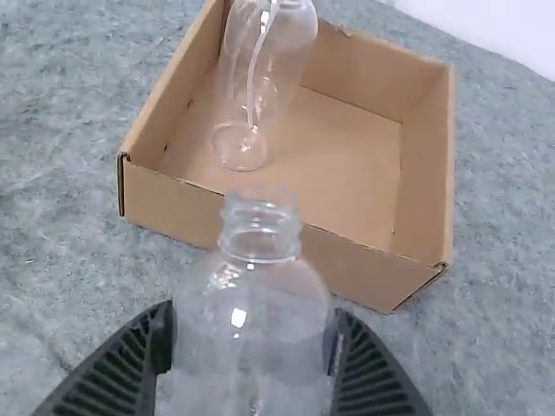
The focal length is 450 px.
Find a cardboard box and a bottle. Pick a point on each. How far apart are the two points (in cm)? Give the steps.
Cardboard box: pixel (365, 152), depth ≈ 30.5 cm
Bottle: pixel (251, 347), depth ≈ 12.1 cm
Difference in the image plane ≈ 11.9 cm
Depth difference = 30.5 - 12.1 = 18.4 cm
Distance = √(difference in the image plane² + depth difference²) = √(11.9² + 18.4²) = 21.9 cm
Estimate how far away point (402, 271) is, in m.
0.21
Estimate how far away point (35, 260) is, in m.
0.22
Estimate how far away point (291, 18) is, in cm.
19.5
